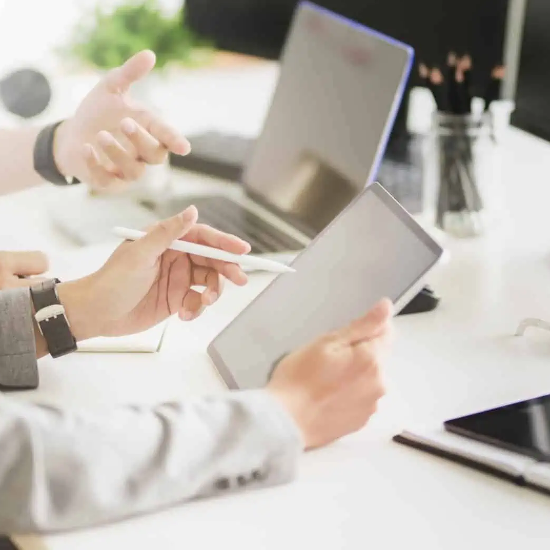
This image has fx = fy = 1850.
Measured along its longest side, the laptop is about 0.40 m.
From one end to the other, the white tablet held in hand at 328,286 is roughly 0.21 m.
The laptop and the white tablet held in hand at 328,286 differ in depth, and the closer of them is the white tablet held in hand.
